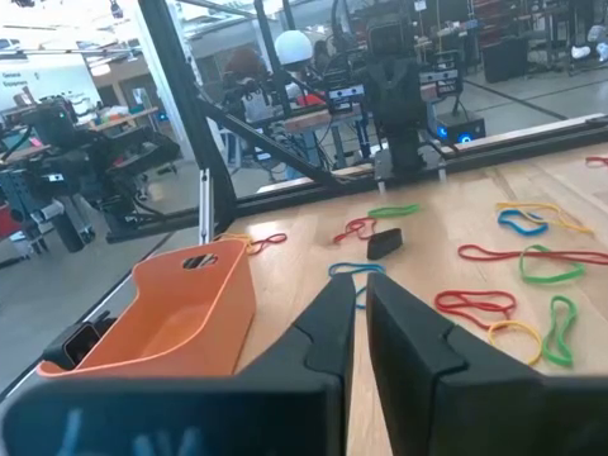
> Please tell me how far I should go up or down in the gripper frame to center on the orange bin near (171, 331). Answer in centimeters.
21.5 centimeters down
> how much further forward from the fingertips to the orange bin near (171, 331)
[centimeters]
29.8 centimeters
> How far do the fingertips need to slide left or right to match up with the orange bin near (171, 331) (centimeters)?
18.2 centimeters to the left
